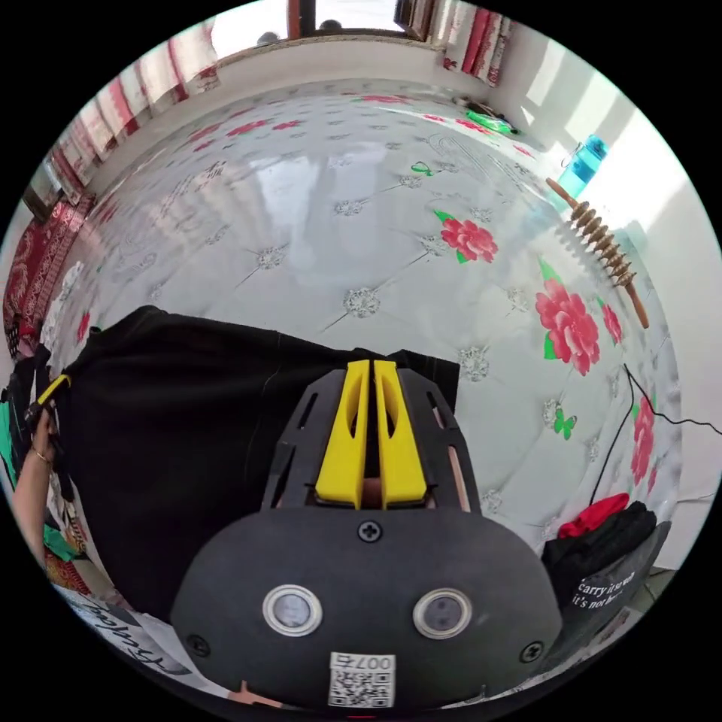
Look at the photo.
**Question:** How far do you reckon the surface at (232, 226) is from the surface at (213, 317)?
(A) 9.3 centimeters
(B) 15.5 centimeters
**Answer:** B

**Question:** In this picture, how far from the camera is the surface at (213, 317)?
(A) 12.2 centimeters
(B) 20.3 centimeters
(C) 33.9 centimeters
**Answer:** B

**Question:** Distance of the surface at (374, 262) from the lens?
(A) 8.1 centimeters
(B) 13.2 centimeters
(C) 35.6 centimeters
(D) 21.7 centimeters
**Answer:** D

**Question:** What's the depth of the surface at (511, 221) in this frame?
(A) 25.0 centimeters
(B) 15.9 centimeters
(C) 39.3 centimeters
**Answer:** A

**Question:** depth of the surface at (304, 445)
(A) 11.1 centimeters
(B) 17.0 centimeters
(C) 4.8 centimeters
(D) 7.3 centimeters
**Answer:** D

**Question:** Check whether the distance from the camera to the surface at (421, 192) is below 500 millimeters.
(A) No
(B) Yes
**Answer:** B

